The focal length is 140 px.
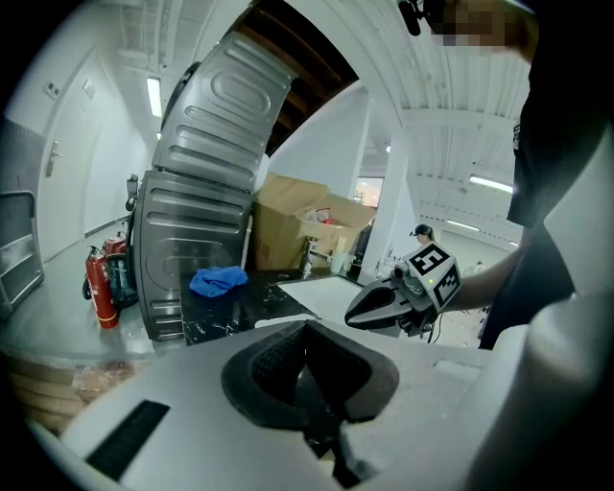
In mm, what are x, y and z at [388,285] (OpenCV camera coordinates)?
(149, 72, 241)

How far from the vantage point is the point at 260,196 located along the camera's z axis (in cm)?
82.0

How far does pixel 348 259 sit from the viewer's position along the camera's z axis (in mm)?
886

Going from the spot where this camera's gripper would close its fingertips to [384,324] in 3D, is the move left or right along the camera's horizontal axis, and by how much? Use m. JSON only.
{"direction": "right", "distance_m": 0.115}

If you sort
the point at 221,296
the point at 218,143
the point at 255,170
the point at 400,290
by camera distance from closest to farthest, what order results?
the point at 400,290, the point at 221,296, the point at 218,143, the point at 255,170

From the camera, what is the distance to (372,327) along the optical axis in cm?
20.2

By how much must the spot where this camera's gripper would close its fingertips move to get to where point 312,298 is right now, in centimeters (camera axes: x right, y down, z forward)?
(1.0, 11.6, 33.7)

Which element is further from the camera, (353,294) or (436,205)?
(436,205)

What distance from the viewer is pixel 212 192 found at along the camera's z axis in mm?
548

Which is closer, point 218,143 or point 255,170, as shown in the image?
point 218,143

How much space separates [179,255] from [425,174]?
3.996 metres

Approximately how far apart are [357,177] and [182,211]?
133.4cm

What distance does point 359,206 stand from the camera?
110.6 cm

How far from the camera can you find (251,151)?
2.000ft

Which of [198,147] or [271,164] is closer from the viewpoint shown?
[198,147]

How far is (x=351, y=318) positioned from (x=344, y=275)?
61.1cm

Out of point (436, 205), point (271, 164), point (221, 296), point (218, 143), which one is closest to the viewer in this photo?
point (221, 296)

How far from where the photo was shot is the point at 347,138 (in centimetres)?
122.1

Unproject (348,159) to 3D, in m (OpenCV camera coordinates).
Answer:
(0.395, -0.810, 1.213)

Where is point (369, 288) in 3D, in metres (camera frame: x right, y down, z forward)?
(0.120, 0.081, 0.258)

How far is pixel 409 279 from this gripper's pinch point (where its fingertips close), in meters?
0.190

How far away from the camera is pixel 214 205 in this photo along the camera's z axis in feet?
1.883

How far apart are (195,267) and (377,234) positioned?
6.254 ft

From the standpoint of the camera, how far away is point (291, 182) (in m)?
0.826

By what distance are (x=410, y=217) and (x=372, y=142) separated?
2.897m

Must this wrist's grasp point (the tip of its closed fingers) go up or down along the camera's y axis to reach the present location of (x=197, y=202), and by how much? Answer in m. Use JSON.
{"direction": "up", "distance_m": 0.237}

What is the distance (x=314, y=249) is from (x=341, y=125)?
148.9 centimetres
